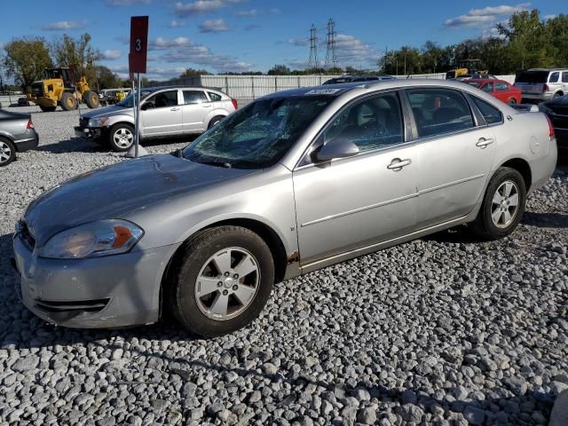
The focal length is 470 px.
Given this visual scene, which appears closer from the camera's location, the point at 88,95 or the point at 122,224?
the point at 122,224

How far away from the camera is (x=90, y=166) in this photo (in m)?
9.66

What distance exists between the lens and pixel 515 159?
4566mm

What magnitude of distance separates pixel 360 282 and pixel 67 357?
7.35 ft

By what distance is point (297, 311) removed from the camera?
11.5 ft

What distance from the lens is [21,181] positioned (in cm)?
858

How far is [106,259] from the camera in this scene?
9.04 feet

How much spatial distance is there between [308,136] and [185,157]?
118 cm

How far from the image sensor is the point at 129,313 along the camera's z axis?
9.39 ft

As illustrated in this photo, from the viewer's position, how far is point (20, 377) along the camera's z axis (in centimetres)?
280

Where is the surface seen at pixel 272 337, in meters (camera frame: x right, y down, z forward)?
(-0.07, 0.84, 3.16)

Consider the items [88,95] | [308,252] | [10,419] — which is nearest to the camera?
[10,419]

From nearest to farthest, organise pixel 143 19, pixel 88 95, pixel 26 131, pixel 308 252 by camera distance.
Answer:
pixel 308 252 → pixel 143 19 → pixel 26 131 → pixel 88 95

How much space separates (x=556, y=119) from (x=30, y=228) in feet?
28.2

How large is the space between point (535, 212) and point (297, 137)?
3739 mm

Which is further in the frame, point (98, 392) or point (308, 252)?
point (308, 252)

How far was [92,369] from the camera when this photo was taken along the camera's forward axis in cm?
287

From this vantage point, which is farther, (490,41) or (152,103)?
(490,41)

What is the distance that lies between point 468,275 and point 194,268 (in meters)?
2.37

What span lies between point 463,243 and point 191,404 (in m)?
3.20

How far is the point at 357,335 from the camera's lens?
3.13 meters

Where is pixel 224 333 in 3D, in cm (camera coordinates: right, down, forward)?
(-39, 80, 312)

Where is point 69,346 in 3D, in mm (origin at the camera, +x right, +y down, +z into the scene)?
(-1421, 886, 3115)
